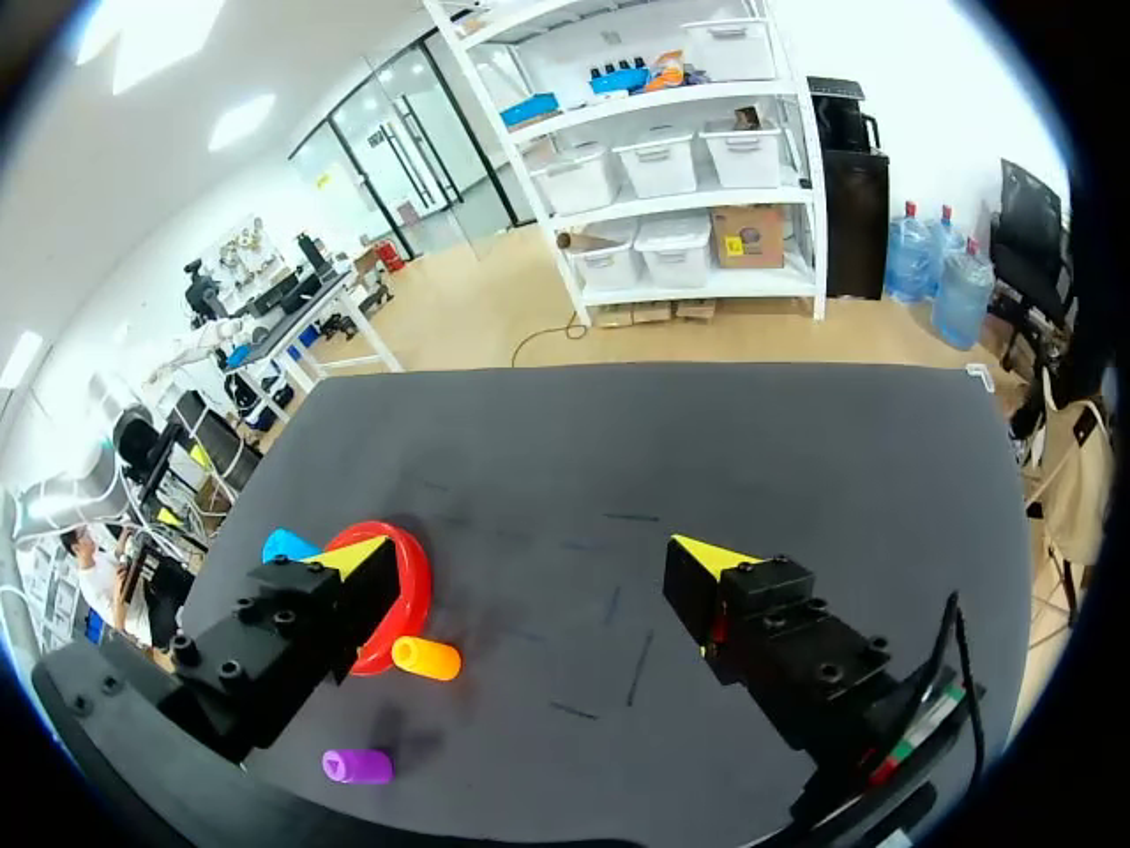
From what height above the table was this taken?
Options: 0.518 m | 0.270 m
0.270 m
